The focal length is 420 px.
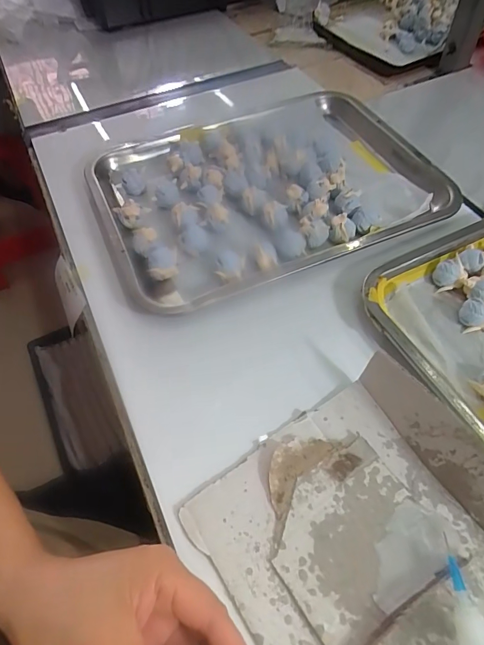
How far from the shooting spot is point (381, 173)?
0.469 m

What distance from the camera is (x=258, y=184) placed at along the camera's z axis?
0.450m

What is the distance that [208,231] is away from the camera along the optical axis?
0.417 meters

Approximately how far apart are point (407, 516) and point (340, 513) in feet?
0.143

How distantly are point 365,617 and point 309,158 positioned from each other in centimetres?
40.8

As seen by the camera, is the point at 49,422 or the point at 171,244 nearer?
the point at 171,244

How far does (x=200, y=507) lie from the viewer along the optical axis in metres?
0.280

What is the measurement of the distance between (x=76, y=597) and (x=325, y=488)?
0.528 feet

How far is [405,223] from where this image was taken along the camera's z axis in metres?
0.418

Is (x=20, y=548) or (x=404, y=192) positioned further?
(x=404, y=192)

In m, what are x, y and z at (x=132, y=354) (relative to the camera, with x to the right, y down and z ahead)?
(-0.129, 0.038, 0.491)

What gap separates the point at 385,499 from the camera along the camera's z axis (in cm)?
28.1

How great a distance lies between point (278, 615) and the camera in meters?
0.248

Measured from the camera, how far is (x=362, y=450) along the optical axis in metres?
0.297

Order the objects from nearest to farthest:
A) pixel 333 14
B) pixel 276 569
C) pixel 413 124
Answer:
pixel 276 569, pixel 413 124, pixel 333 14

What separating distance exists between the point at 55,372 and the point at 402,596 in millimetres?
1074

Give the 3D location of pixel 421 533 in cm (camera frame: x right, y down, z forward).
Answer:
(11.5, 13.5, 26.8)

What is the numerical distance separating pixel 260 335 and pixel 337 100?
34.1 cm

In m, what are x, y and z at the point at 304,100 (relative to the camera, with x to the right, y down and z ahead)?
(0.084, -0.295, 0.556)

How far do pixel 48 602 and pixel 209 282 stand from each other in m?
0.258

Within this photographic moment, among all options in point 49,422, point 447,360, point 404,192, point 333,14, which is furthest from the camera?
point 49,422

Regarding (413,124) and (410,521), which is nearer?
(410,521)

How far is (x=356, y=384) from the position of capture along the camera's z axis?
1.073ft
